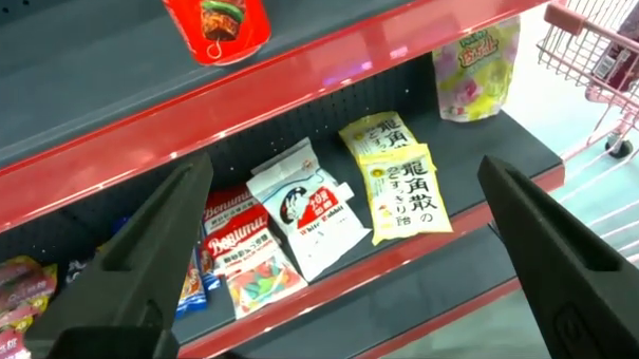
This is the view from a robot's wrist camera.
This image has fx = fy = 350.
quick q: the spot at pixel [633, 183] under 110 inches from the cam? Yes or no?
yes
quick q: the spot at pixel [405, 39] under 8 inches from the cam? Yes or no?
no
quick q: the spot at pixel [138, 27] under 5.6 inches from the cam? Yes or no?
no
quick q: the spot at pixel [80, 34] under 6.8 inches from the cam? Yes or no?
no
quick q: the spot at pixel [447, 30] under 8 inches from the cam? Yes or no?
no
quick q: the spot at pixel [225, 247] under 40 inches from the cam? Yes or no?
yes
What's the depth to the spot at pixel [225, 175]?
about 28.9 inches
